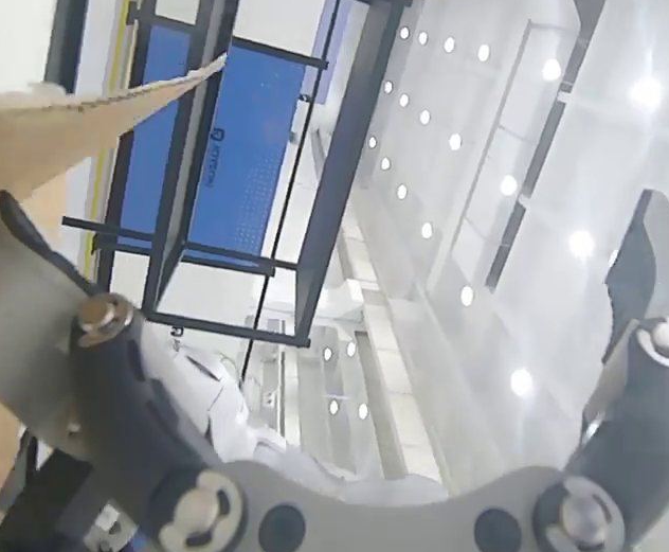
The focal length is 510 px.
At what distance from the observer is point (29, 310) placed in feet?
0.300

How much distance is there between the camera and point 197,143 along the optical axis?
121.5 centimetres

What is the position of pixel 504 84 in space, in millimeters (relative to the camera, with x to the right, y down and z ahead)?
(2308, -2575, 6423)

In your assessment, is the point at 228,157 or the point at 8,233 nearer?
the point at 8,233

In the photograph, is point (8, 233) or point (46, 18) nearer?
point (8, 233)

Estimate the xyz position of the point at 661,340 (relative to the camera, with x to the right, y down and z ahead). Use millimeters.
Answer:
(52, 11, 79)

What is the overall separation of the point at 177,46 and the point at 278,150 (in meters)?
0.844

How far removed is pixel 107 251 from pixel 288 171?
1.264 metres

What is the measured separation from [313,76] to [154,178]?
121.6cm

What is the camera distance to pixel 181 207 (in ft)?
4.181

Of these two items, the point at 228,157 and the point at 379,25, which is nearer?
the point at 379,25

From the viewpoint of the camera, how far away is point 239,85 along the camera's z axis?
2.949 meters

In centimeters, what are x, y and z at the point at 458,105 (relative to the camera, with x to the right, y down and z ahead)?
(188.5, -256.7, 733.5)

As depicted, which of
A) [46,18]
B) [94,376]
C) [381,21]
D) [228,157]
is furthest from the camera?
[228,157]

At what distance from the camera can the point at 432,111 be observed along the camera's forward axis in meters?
7.758

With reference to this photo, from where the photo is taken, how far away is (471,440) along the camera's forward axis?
6874 millimetres

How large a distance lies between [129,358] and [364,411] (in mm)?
7515

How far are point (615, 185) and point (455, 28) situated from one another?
3.559m

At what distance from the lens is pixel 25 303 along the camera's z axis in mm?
91

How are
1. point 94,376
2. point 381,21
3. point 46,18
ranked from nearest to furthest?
point 94,376
point 46,18
point 381,21

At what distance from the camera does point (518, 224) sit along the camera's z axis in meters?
6.623

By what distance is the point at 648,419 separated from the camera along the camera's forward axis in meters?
0.072
